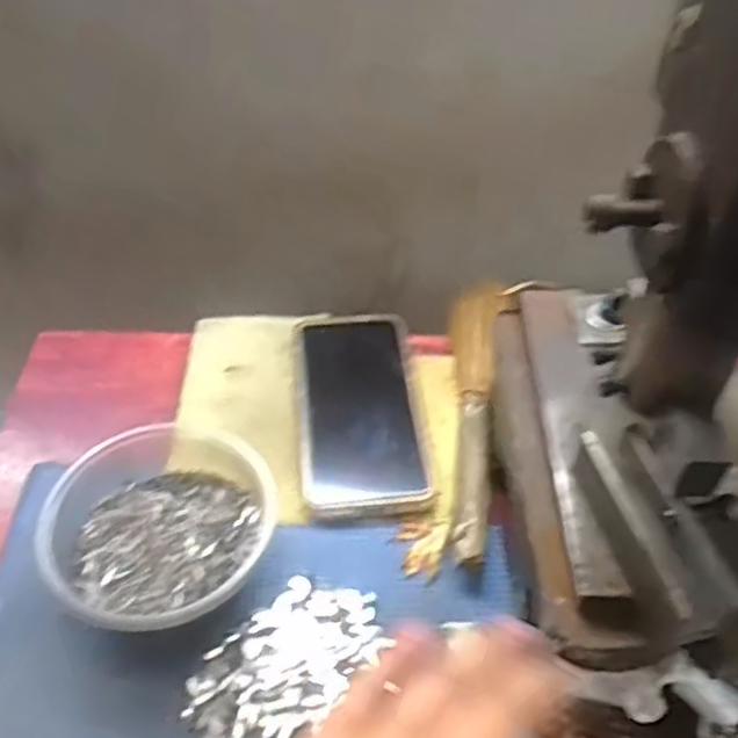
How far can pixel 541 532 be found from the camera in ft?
1.157

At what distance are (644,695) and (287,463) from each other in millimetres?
223

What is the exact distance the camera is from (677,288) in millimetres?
273

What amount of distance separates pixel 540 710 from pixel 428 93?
1.565 ft

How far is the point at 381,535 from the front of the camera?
423 millimetres

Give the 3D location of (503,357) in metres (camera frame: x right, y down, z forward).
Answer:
(0.079, -0.006, 0.441)

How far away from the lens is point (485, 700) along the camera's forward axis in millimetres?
228

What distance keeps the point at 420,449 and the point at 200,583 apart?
152 mm

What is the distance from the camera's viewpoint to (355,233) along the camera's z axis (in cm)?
69.3

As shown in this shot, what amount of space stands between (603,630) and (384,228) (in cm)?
43.6

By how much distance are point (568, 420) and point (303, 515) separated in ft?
0.518

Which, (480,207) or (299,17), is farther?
(480,207)

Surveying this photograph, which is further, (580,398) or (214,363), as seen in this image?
(214,363)

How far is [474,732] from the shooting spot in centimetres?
21.8

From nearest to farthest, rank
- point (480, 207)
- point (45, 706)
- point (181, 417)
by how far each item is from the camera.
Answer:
point (45, 706)
point (181, 417)
point (480, 207)

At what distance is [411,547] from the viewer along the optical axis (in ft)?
1.359

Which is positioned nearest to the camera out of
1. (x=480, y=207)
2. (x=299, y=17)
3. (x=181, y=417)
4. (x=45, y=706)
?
(x=45, y=706)

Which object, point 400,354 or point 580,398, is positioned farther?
point 400,354

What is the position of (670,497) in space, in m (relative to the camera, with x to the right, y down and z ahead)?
(0.127, 0.054, 0.316)

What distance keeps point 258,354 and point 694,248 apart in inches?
12.85

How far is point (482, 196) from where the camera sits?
2.077ft

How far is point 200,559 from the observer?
38.0 cm

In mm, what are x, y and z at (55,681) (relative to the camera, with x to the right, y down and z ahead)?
(-151, 150, 361)
